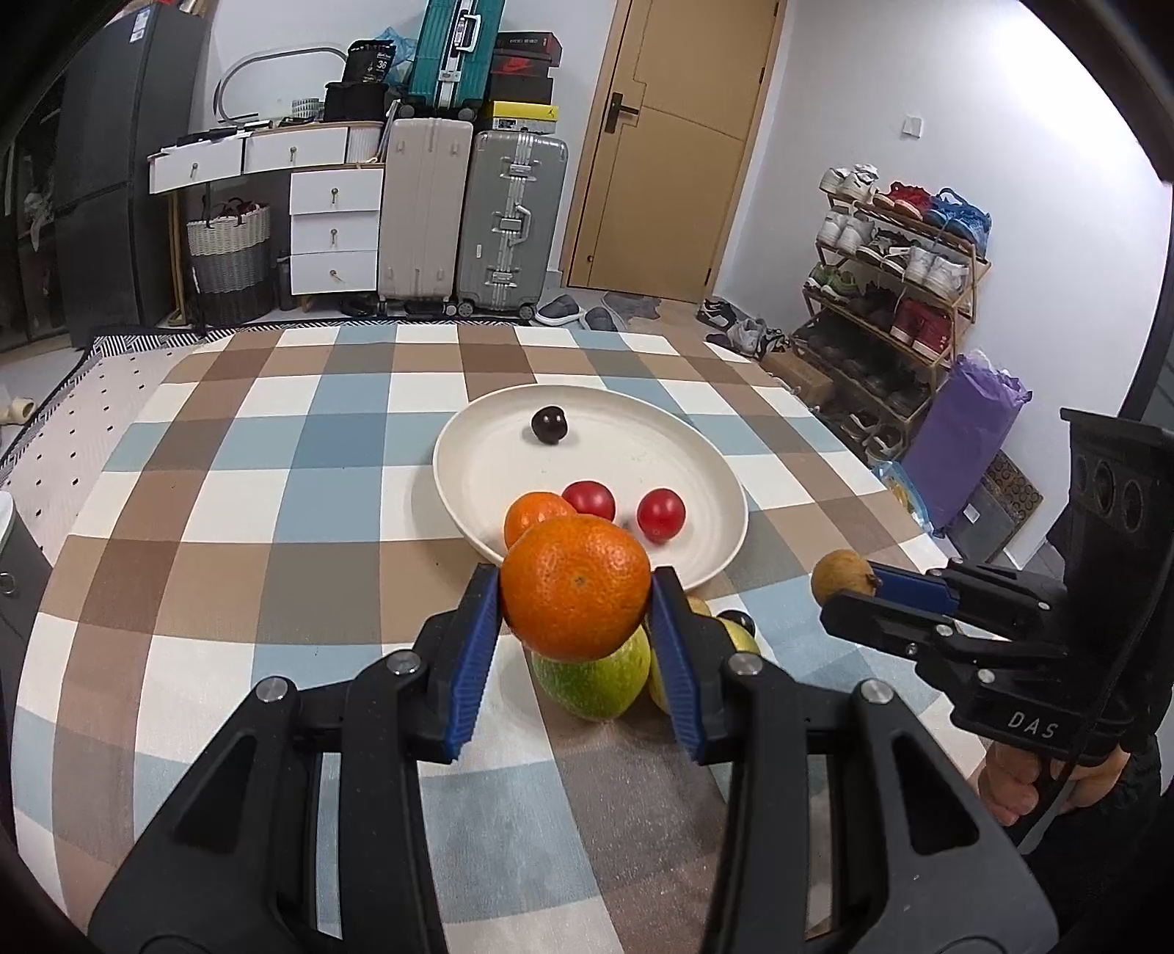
Input: Does the red tomato at (x=662, y=511) stay within the width that fits between gripper fingers opened to 2 centimetres?
A: No B: Yes
Output: A
Input: Measured from the camera's view, what's the offset of the plate at (x=621, y=442) from the red tomato at (x=662, y=511) in left/right, up/down and forward/back?
A: 1.7 centimetres to the left, 5.0 centimetres up and 10.0 centimetres forward B: 1.7 centimetres to the left, 5.0 centimetres down and 10.0 centimetres forward
Output: A
